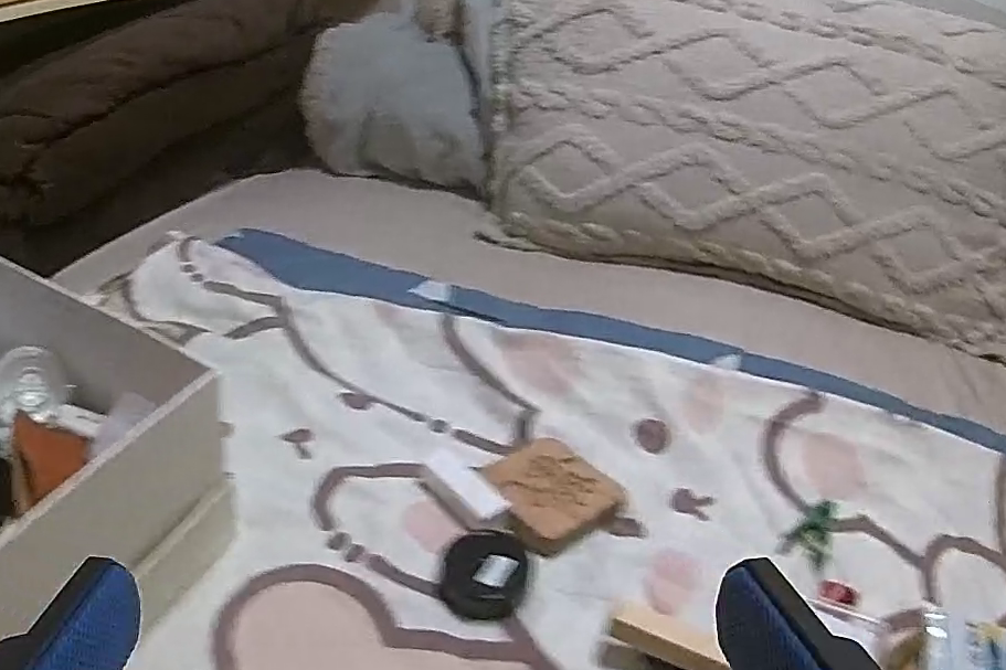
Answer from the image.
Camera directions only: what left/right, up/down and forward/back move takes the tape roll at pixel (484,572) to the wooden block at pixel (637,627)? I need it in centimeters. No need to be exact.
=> Right by 7 cm, down by 1 cm and back by 5 cm.
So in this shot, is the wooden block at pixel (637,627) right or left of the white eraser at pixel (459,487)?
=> Right.
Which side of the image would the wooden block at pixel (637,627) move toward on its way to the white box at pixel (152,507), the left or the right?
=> Left.
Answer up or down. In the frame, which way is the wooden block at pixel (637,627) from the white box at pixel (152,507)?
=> Down.
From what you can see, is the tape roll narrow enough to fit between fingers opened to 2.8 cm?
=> No.
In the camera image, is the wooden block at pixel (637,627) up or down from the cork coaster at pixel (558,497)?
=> Down.
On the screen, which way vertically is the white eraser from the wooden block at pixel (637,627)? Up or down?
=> Up.
